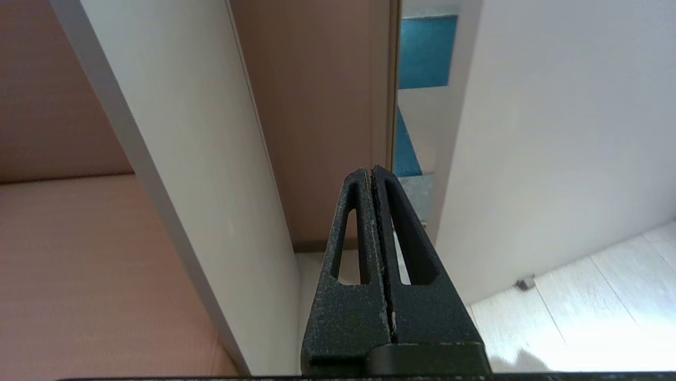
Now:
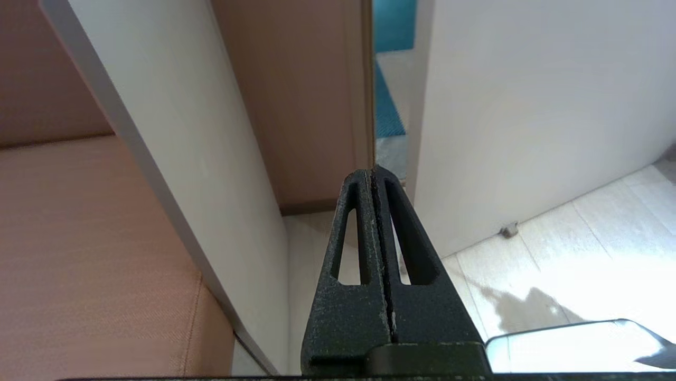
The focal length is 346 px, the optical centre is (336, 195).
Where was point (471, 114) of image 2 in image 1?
[495, 176]
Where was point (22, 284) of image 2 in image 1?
[39, 334]
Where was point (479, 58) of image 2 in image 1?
[506, 126]
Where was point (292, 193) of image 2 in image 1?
[306, 231]
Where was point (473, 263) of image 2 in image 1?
[488, 315]
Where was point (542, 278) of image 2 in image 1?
[561, 337]
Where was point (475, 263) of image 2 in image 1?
[490, 315]
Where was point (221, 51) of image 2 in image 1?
[248, 100]
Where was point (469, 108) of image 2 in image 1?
[493, 170]
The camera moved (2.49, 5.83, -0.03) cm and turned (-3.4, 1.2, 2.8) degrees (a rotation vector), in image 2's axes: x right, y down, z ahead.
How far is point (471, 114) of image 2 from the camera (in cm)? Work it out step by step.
In image 1: (495, 176)
Lens distortion: small
Without the rotation = (495, 176) rotated by (3.4, -1.2, -2.8) degrees = (486, 148)
Shift in y = 148 − 114 = 34 px
Pixels from centre = 148 − 195 = -47 px
Depth = (focal length × move down − pixels from centre × move ahead) ÷ shift = (346 × 5.83 − (-47) × (-0.03)) ÷ 34 = (2017.18 − 1.41) ÷ 34 = 2015.77 ÷ 34 = 59.3 cm
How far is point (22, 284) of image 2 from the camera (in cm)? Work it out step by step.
In image 1: (39, 334)
Lens distortion: small
Without the rotation = (39, 334) rotated by (3.4, -1.2, -2.8) degrees = (40, 327)
Shift in y = 327 − 284 = 43 px
Pixels from centre = 327 − 195 = 132 px
Depth = (focal length × move down − pixels from centre × move ahead) ÷ shift = (346 × 5.83 − 132 × (-0.03)) ÷ 43 = (2017.18 − (-3.96)) ÷ 43 = 2021.14 ÷ 43 = 47.0 cm
